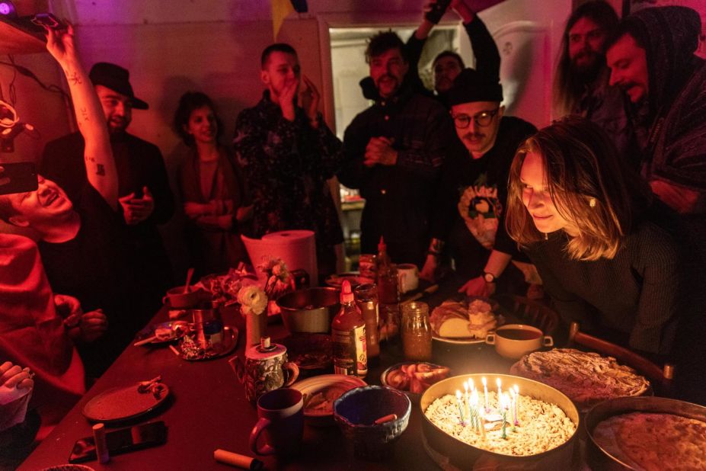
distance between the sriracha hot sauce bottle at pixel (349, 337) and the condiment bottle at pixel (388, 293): 15 inches
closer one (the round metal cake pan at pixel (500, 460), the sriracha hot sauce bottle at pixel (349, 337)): The round metal cake pan
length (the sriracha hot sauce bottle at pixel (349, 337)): 7 inches
